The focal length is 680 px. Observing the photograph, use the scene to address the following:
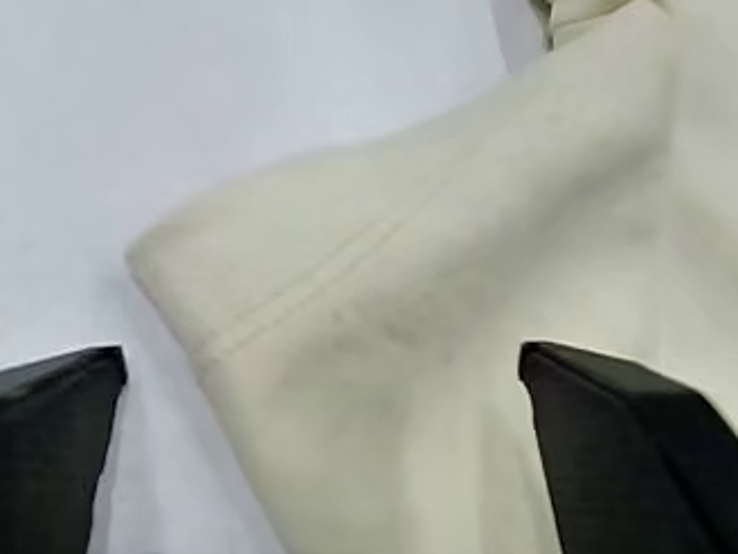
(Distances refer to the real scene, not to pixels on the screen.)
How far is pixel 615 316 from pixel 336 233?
0.211 feet

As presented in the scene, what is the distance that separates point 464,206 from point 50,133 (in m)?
0.07

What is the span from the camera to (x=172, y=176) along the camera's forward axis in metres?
0.13

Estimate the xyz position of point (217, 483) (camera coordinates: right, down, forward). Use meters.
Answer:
(-0.024, 0.033, 0.105)

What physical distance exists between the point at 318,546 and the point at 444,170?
0.228 ft

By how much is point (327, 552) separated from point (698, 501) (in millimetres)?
59

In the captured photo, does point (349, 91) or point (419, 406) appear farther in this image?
point (349, 91)

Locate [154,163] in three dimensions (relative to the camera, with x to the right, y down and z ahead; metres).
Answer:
(-0.040, -0.021, 0.129)

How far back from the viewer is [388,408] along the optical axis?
10.5 centimetres

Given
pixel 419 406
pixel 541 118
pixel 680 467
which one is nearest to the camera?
pixel 680 467

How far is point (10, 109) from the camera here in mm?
122

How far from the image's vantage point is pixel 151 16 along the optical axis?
14.4 cm

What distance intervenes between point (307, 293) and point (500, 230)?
4.1 centimetres

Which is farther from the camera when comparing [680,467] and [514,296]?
[514,296]

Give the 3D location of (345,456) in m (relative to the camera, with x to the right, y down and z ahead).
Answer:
(-0.004, 0.027, 0.098)

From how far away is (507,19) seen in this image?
191 mm

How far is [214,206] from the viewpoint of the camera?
11.4cm

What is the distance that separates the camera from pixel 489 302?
4.77 inches

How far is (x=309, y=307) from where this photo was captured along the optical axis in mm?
102

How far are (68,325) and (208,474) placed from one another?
0.03m

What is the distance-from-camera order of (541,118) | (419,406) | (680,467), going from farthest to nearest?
(541,118) > (419,406) > (680,467)

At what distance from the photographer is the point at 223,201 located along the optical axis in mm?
114
